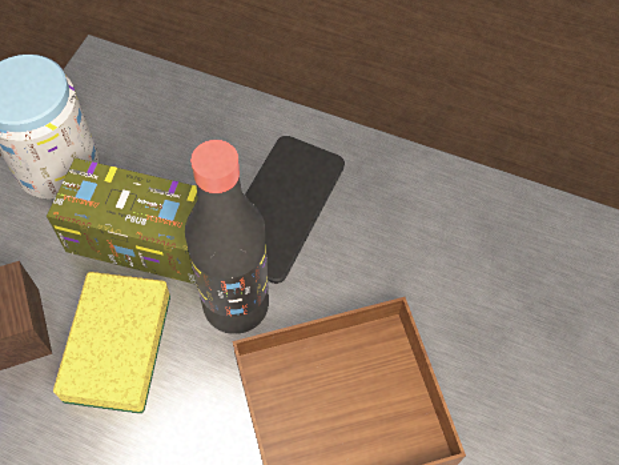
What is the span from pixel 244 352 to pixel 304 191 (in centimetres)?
17.1

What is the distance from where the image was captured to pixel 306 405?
2.126 feet

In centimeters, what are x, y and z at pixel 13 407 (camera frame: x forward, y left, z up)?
(64.3, 24.9, -14.7)

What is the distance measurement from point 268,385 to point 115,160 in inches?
11.00

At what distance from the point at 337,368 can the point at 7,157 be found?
0.35m

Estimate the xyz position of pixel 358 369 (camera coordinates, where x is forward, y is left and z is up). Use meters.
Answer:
(0.664, -0.042, -0.117)

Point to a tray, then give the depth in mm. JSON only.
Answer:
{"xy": [345, 405], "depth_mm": 649}

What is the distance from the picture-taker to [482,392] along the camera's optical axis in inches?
26.02

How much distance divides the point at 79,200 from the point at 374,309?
0.27 meters

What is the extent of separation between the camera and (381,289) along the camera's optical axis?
704mm

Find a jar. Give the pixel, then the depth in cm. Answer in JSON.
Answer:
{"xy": [35, 121], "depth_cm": 63.8}

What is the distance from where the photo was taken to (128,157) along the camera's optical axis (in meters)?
0.77

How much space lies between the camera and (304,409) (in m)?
0.65

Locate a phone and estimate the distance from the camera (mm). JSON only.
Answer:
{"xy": [292, 197], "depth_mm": 738}

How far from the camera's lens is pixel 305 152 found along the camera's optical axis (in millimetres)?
764

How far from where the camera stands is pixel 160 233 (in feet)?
2.12

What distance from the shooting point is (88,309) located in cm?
65.4
